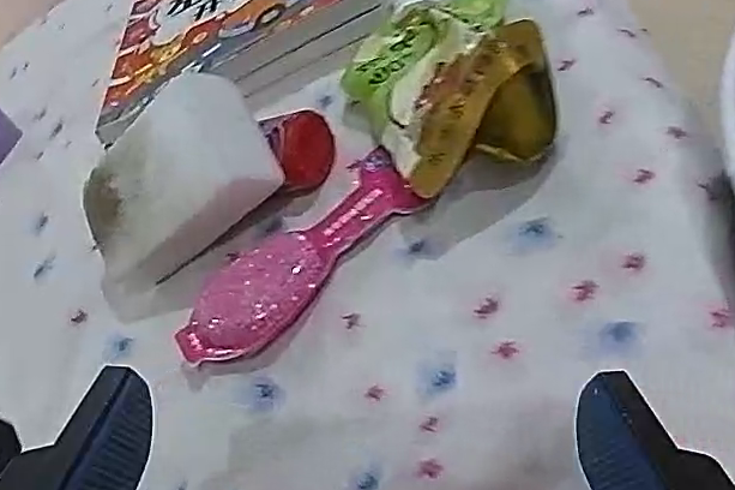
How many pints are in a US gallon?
Eight pints
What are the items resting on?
A white cloth with red and blue spots
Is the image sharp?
No, it looks somewhat soft and grainy, with smeared fine detail.
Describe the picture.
A glittery pink hairbrush, a white block with a dark stain, a small red object, a colorful book and crumpled green and gold packaging lie on a patterned cloth between two dark gripper tips.
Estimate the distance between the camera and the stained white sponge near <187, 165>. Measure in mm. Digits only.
260
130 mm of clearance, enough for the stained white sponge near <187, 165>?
Yep.
